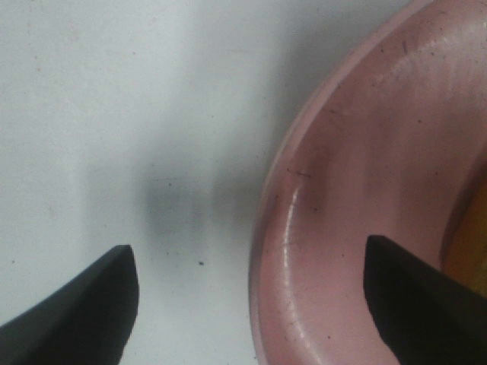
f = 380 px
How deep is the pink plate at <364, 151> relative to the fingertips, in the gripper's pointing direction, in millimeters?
37 mm.
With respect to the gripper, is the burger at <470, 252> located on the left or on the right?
Right.
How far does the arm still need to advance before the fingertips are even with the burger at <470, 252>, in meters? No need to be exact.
0.02 m.
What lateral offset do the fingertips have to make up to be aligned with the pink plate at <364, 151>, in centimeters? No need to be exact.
Right: 5 cm.
